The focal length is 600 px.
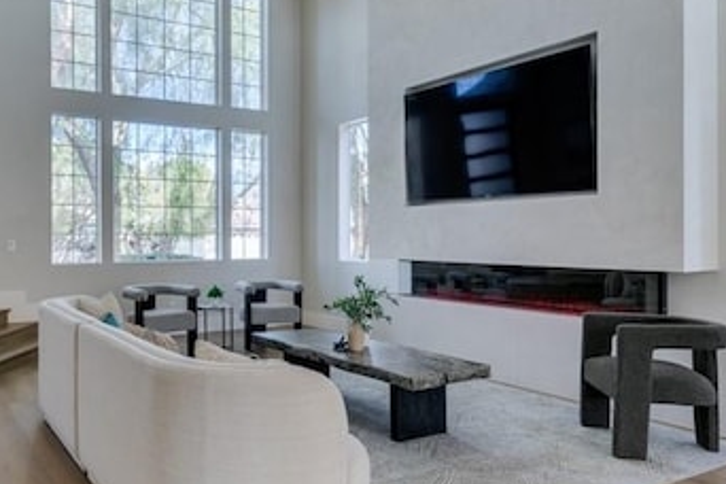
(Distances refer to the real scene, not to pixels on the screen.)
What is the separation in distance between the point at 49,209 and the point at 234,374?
539 cm

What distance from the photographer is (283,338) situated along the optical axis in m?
4.49

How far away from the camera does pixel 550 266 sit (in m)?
4.97

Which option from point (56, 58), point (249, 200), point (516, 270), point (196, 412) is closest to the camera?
point (196, 412)

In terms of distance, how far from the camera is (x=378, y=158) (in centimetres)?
643

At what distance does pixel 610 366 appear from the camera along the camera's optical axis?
378cm

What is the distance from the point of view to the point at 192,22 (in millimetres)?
7409

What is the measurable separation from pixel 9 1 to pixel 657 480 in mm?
7029

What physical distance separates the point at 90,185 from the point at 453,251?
419 centimetres

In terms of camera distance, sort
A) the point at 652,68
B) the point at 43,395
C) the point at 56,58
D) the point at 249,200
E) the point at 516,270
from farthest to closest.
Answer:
the point at 249,200
the point at 56,58
the point at 516,270
the point at 652,68
the point at 43,395

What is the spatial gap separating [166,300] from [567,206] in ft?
15.0

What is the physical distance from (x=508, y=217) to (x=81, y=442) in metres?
3.74

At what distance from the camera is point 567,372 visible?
4762 millimetres

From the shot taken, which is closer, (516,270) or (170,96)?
(516,270)

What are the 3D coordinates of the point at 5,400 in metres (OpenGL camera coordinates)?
(-2.69, -1.20, -4.10)

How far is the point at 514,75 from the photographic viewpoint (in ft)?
16.9

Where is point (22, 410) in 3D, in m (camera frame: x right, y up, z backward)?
(-2.40, -1.20, -3.87)

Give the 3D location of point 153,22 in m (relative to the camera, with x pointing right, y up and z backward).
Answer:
(-2.63, 2.75, -7.10)

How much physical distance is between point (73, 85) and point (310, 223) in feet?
11.4

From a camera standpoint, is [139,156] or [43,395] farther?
[139,156]

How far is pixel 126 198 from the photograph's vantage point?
22.5ft

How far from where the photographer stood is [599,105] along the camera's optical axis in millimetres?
4638

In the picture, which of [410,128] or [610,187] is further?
[410,128]
